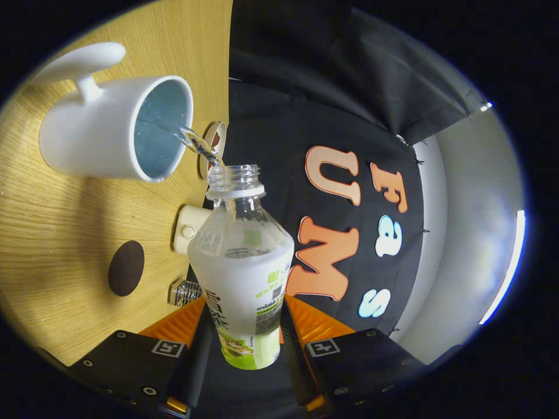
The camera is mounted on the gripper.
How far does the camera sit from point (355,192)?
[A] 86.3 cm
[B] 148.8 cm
[A]
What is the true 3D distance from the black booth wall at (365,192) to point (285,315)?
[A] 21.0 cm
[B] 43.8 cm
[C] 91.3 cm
[C]
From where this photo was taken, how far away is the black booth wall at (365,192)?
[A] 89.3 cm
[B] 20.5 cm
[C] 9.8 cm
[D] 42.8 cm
[A]
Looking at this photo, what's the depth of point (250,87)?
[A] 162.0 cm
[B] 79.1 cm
[B]
